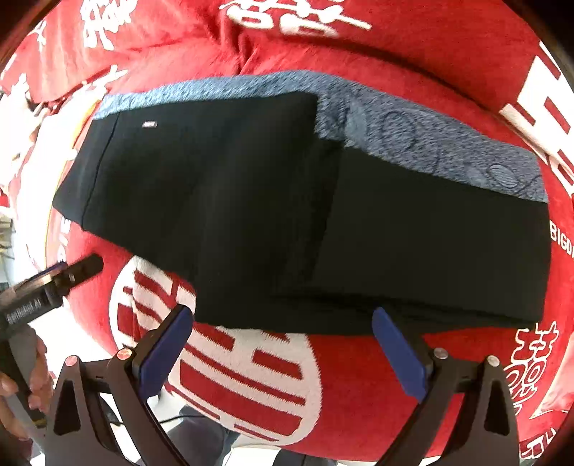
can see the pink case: False
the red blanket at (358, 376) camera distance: 0.147 meters
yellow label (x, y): Yellow label not visible
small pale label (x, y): (148, 124)
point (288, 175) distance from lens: 0.160 meters
